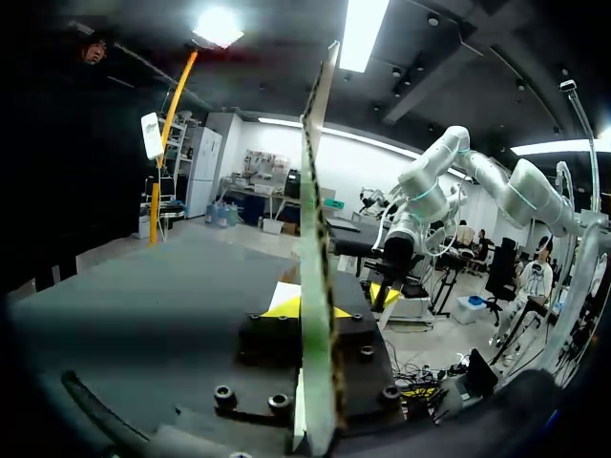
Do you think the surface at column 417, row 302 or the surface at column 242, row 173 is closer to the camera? surface at column 417, row 302
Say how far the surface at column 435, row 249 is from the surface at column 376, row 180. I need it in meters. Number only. 3.42
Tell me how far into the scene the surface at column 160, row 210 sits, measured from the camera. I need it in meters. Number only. 1.32
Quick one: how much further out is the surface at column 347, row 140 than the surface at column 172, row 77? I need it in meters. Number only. 2.15
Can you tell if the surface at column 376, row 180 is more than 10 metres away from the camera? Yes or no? No.
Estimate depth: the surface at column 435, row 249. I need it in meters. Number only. 1.68
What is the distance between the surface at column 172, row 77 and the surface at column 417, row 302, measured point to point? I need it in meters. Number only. 5.27
